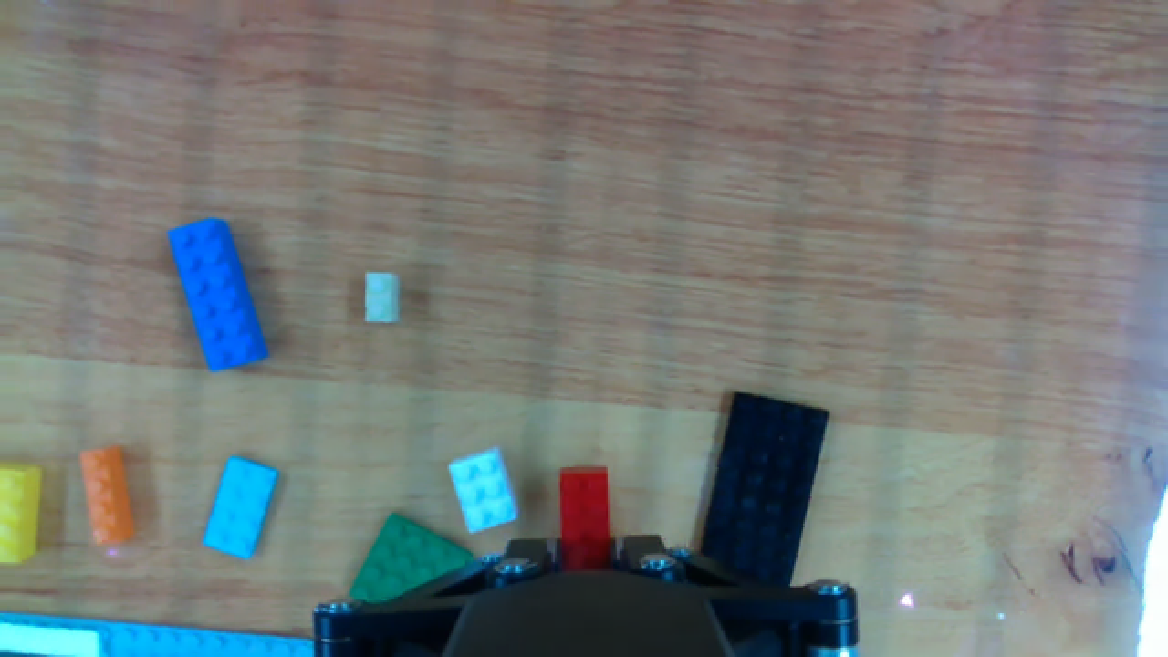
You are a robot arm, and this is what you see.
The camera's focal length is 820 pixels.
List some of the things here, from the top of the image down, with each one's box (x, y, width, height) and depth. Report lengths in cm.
1. blue lego brick: [168, 219, 100, 151]; 27.0 cm
2. small white lego brick: [365, 272, 35, 51]; 27.0 cm
3. black lego brick: [701, 392, 128, 194]; 27.7 cm
4. orange lego brick: [80, 445, 53, 99]; 27.8 cm
5. blue lego brick: [449, 447, 67, 86]; 27.5 cm
6. blue lego brick: [204, 456, 75, 102]; 28.1 cm
7. yellow lego brick: [0, 462, 42, 102]; 27.7 cm
8. green lego piece: [350, 515, 124, 87]; 28.2 cm

